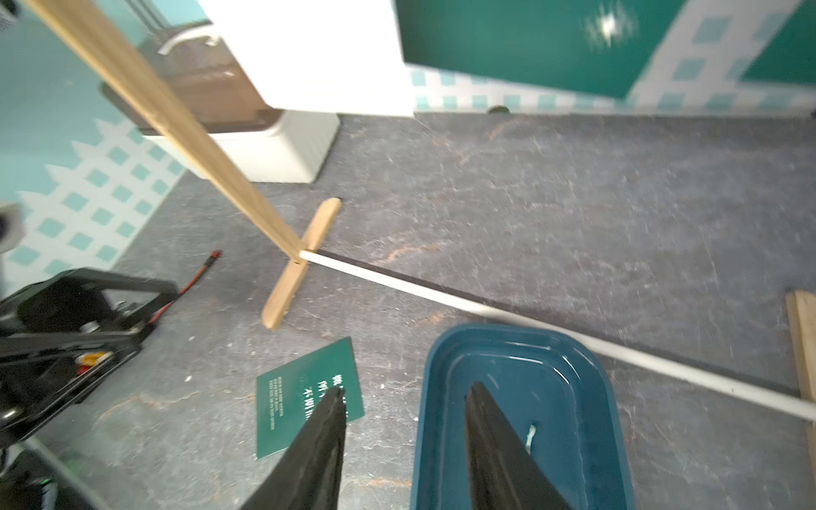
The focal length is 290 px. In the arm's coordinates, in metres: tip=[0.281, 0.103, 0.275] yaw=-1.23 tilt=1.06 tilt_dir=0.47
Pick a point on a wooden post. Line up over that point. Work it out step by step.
Wooden post: pixel (83, 27)
Spot straight below the gripper: (461, 436)
Offset right in the picture ~ -0.203 m
Offset up in the picture ~ 0.203 m
Picture right, in the arm's axes = (cos(yaw), sin(yaw)) = (cos(-1.23), sin(-1.23)) = (0.334, -0.942)
Picture up, in the arm's axes = (-sin(yaw), cos(yaw)) = (0.942, 0.334)
Move = offset right * picture right + offset up * picture up = -0.203 * (0.334, -0.942) + 0.203 * (0.942, 0.334) = (0.123, 0.259) m
New position = tip + move = (0.281, 0.103) + (0.123, 0.259) = (0.404, 0.362) m
Length of the move = sqrt(0.123**2 + 0.259**2) = 0.287 m
Lined up already (within 0.02 m)? 0.287 >= 0.02, so no
